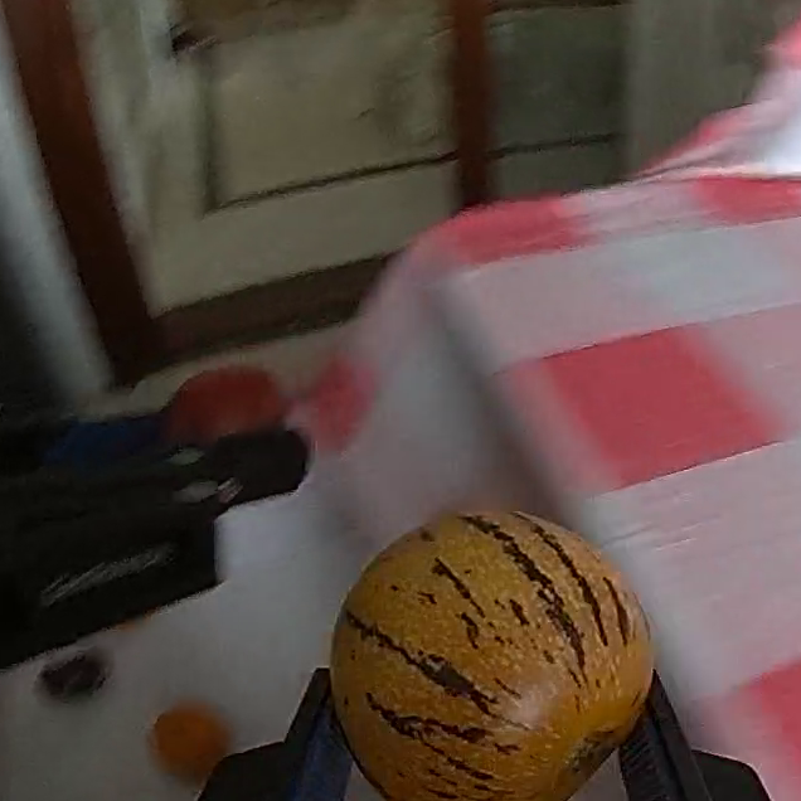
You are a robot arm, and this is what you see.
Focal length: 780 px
To place the small yellow striped melon at the small orange mandarin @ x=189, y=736, the robot would have to move it horizontally to the left in the image.
Moving the small red tomato @ x=224, y=401 over to the small yellow striped melon requires a horizontal shift in the frame to the right.
Pushing the small red tomato @ x=224, y=401 to the small orange mandarin moves it, in depth from the camera, farther
